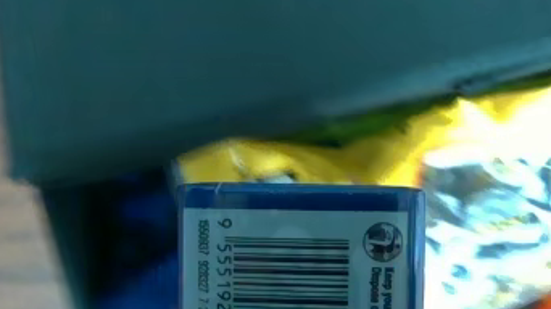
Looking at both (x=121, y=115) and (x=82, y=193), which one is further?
(x=82, y=193)

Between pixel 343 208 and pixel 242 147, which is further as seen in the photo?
pixel 242 147

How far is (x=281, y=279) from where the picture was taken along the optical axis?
77mm

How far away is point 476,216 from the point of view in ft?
0.565

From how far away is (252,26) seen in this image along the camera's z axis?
0.149 meters

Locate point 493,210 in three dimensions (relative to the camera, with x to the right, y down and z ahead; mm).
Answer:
(74, 19, 174)

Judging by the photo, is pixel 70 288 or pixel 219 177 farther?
pixel 219 177

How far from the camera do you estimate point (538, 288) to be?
18.5 cm

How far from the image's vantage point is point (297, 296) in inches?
3.00

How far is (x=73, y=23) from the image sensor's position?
14.8 centimetres

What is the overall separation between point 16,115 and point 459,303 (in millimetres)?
146

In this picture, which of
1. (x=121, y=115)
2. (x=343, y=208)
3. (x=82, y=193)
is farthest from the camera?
(x=82, y=193)

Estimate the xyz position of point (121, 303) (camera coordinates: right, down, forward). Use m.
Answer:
(-0.044, 0.043, 0.149)

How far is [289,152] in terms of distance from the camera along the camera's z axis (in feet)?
0.565

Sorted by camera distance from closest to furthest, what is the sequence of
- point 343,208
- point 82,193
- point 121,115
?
point 343,208
point 121,115
point 82,193

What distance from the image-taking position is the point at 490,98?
179 millimetres

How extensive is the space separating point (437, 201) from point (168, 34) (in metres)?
0.097

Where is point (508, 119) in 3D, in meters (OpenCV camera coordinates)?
(0.079, -0.012, 0.176)

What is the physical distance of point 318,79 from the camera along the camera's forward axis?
14.2cm

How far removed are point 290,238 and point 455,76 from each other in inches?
3.56

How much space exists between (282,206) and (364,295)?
0.018 meters

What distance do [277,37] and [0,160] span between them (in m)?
0.125

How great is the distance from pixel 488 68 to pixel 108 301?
0.127 m
